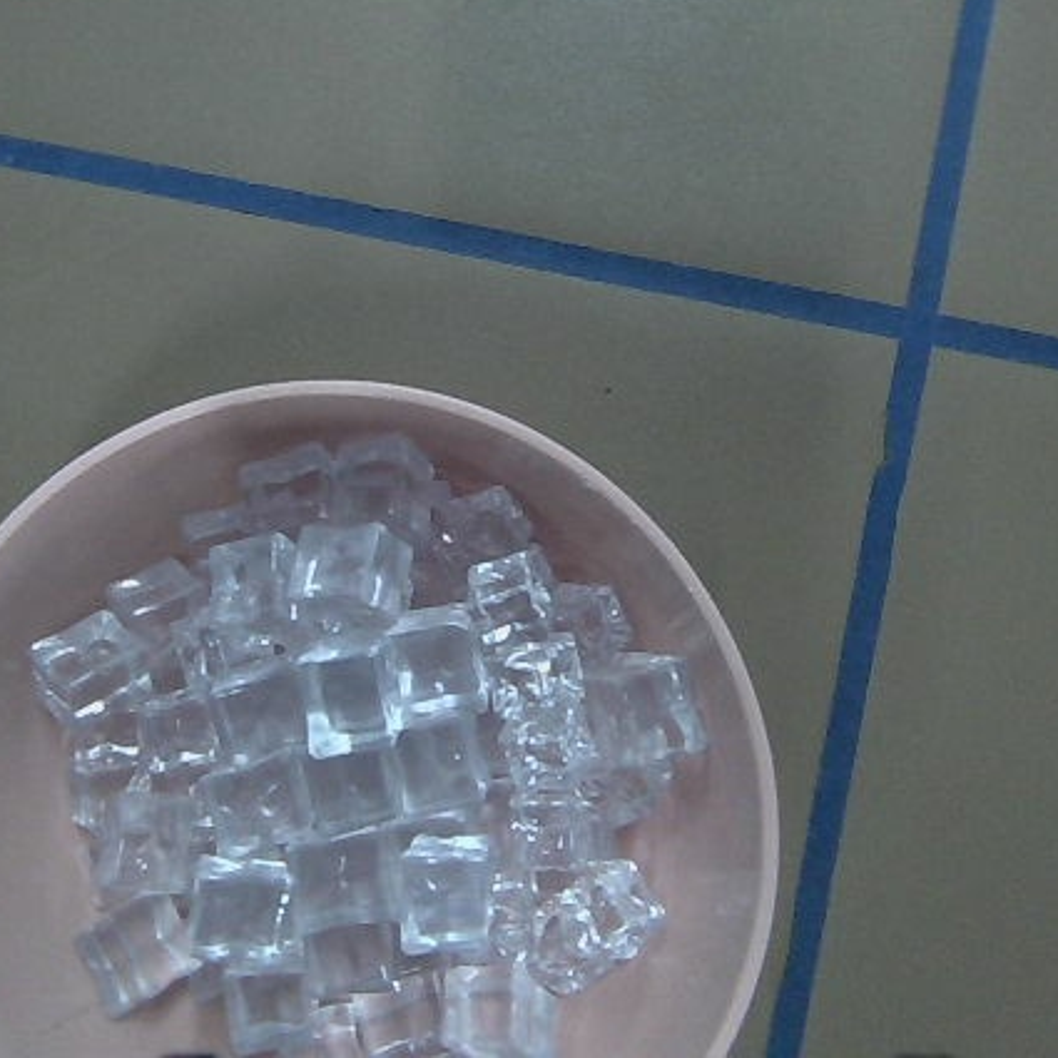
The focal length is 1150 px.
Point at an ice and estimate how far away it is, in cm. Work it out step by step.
Pixel: (135, 957)
Edges: (93, 975), (186, 928)
Span in pixels = √((186 − 93)² + (975 − 928)²) = 104 px
Real span ≈ 2.8 cm
Depth = focal length × real span ÷ span in pixels = 1150 × 2.8 ÷ 104 = 31.0 cm
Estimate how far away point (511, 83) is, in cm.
36.4
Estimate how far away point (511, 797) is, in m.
0.300
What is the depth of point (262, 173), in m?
0.366
